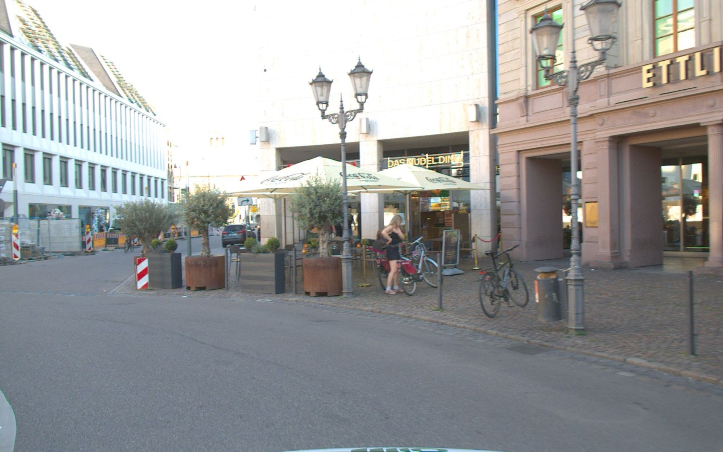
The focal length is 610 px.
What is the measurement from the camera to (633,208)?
16.0 meters

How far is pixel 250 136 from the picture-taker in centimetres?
2488

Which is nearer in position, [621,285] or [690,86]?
[621,285]

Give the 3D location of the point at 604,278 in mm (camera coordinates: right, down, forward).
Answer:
(5324, 1207, 13681)

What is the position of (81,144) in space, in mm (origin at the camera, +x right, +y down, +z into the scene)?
(-23360, -6082, 49643)

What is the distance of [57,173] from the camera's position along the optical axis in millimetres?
45444

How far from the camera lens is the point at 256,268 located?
13.6m

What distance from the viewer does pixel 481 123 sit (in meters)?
20.5

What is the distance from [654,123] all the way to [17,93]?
39908 millimetres

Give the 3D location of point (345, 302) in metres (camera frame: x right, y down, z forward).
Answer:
(-0.42, 1.45, 11.52)

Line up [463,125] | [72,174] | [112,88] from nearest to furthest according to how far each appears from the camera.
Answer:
[463,125] → [72,174] → [112,88]

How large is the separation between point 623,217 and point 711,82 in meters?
3.75

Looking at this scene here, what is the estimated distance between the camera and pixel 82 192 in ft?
157

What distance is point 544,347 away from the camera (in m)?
7.85

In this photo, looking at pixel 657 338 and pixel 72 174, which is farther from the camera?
pixel 72 174

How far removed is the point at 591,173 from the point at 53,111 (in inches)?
1646

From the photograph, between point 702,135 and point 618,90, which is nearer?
point 702,135

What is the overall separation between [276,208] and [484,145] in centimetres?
883

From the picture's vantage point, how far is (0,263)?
25.2m

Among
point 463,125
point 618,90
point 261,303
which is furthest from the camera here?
point 463,125

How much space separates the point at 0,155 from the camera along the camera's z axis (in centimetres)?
3782

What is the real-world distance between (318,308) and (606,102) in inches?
386

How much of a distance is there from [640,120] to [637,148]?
4.02 ft
